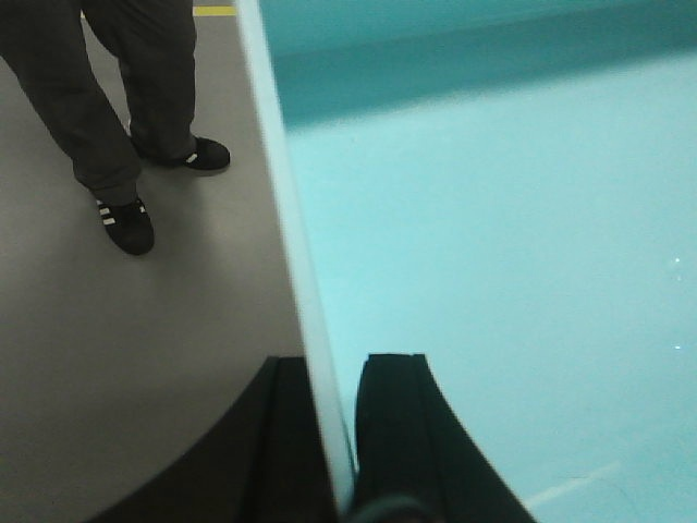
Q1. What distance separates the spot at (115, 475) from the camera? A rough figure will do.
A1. Roughly 1126 mm

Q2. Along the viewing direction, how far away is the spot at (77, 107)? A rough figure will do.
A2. Roughly 1021 mm

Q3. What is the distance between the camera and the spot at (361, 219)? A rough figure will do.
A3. Roughly 219 mm

